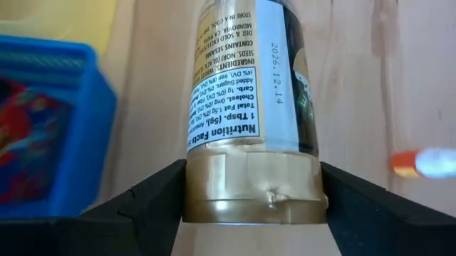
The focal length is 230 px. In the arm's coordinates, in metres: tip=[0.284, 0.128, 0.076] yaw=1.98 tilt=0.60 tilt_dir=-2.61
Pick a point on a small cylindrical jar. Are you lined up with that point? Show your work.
Small cylindrical jar: at (251, 121)
Where the gripper would land if lowered straight down: (251, 171)
Error right in the image ≈ 0.000 m
Error up in the image ≈ 0.015 m
Image right, in the arm's axes = (cos(yaw), sin(yaw)) = (cos(1.98), sin(1.98)) = (-0.398, 0.917)
Image up, in the arm's axes = (-sin(yaw), cos(yaw)) = (-0.917, -0.398)
Move = error right * image right + error up * image up = 0.000 * (-0.398, 0.917) + 0.015 * (-0.917, -0.398) = (-0.014, -0.006) m
New position = tip + move = (0.284, 0.128) + (-0.014, -0.006) = (0.270, 0.122) m
Distance to move = sqrt((-0.014)^2 + (-0.006)^2) = 0.015 m
Lined up (within 0.02 m)? 0.015 < 0.02, so yes
